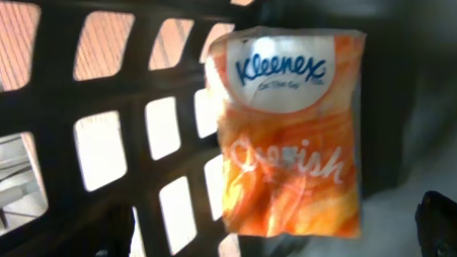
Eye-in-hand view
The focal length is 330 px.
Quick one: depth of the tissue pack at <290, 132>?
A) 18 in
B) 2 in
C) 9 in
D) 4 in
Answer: D
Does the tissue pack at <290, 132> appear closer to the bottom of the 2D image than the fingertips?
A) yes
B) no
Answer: B
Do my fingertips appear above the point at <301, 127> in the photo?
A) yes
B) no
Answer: B
